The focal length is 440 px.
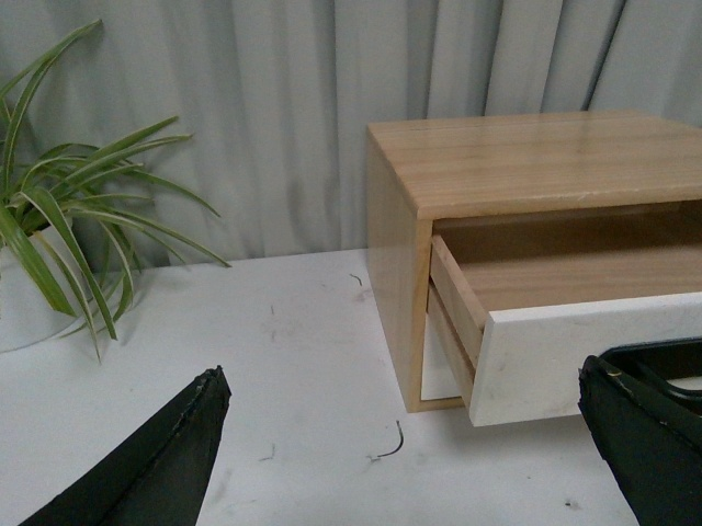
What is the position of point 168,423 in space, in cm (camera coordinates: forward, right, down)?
(7.9, -3.3, 2.8)

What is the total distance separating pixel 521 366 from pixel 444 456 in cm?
17.6

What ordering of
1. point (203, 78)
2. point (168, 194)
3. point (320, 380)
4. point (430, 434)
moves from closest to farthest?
point (430, 434)
point (320, 380)
point (203, 78)
point (168, 194)

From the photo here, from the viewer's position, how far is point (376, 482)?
347mm

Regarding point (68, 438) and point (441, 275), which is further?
point (68, 438)

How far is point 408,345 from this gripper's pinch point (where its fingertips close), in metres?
0.274

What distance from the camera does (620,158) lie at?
0.373 meters

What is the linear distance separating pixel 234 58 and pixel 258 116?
0.232 feet

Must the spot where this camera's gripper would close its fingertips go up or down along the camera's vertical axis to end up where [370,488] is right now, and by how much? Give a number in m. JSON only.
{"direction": "down", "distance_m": 0.151}

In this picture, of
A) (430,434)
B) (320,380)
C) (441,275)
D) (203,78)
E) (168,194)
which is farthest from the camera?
(168,194)

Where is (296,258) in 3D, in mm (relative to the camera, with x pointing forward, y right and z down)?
(662, -81, -17)

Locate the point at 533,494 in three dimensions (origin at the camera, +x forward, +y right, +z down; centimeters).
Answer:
(33.5, 14.1, 17.4)

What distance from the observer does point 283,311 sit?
547 millimetres

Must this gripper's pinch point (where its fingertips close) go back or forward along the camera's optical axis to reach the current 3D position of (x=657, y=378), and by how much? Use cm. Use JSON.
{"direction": "forward", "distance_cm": 11.5}

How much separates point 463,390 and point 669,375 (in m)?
0.110

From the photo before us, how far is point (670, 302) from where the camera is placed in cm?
21.7

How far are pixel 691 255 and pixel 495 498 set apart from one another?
0.275 metres

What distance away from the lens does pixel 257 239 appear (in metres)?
0.653

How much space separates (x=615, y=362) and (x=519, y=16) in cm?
44.8

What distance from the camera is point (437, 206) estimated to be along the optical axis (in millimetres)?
297

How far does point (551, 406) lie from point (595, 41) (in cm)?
50.3

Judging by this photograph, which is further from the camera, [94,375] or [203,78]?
[203,78]

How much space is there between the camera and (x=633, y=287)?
349 mm

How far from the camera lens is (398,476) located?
351 millimetres

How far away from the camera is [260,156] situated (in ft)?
1.897

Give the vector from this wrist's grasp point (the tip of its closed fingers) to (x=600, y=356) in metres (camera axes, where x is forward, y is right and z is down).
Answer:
(0.126, 0.122, 0.024)

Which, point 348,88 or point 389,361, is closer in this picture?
point 389,361
